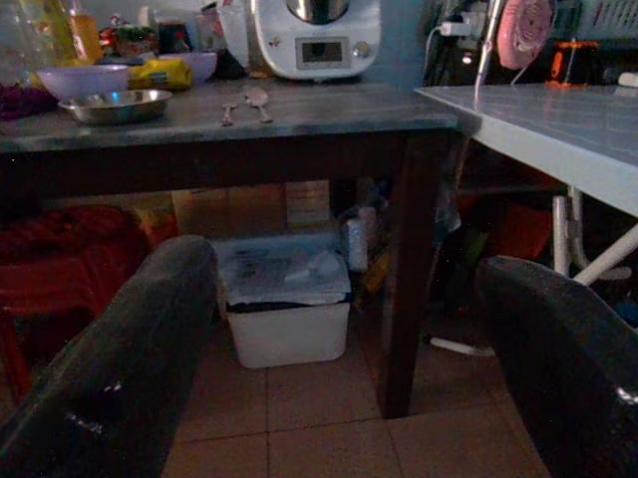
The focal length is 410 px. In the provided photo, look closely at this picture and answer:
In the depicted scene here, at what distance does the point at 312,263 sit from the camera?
1.067 metres

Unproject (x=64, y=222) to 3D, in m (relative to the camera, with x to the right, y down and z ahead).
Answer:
(-0.578, -0.041, 0.898)

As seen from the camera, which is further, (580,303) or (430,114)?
(430,114)

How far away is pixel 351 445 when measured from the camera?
919 millimetres

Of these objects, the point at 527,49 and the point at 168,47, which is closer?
the point at 527,49

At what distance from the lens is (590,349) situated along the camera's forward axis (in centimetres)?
6.4

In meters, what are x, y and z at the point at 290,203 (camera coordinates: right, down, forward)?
(-0.094, -0.108, 1.188)

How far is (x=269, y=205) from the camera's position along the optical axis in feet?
3.764

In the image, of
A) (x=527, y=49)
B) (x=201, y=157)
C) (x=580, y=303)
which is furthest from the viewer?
(x=527, y=49)

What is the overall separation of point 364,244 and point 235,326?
0.400m

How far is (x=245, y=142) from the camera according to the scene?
58.4 cm

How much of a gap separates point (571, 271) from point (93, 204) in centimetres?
108.3

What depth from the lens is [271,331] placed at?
1.047 meters

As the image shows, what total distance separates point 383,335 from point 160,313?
0.871 metres

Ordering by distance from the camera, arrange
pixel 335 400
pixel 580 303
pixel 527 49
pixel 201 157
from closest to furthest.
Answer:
pixel 580 303 → pixel 201 157 → pixel 527 49 → pixel 335 400

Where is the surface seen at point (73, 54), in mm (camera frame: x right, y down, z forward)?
(-645, -483, 1036)

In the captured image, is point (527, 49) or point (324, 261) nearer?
point (527, 49)

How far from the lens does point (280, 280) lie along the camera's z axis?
1022 mm

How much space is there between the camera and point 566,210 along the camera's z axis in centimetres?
77.8

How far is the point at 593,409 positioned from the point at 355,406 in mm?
1029

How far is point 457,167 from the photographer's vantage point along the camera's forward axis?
0.898 meters

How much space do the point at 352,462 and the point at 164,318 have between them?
0.952 metres

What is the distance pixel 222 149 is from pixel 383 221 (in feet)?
2.231
